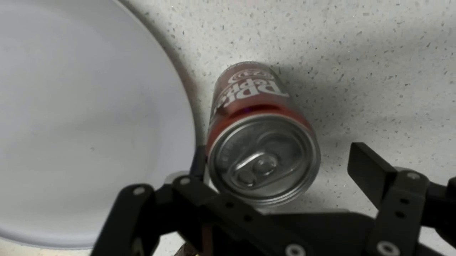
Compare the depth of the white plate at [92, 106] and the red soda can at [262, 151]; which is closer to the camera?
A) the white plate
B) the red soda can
B

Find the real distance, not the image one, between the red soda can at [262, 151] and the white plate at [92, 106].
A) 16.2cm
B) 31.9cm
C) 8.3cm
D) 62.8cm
A

